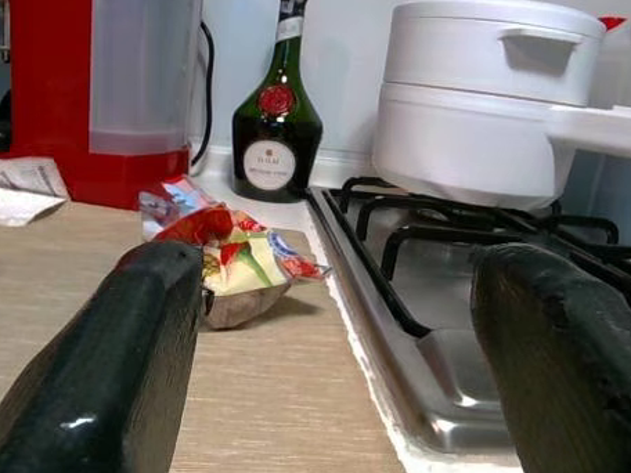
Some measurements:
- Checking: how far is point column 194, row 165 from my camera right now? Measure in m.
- 0.680 meters
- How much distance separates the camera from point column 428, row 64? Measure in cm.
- 48.5 centimeters
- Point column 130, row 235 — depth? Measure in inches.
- 16.6 inches
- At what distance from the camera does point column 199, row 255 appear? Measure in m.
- 0.095 meters
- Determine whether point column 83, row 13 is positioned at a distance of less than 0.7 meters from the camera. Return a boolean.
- true
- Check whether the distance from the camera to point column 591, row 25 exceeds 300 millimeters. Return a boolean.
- true
